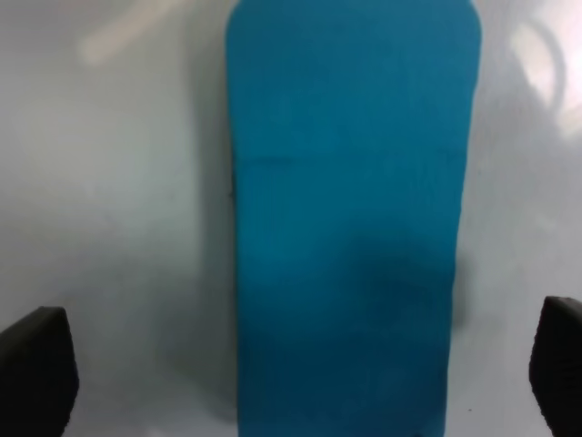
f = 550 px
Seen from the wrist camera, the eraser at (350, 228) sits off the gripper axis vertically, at 3.0 cm up.
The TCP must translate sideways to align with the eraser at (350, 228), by 0.8 cm right.
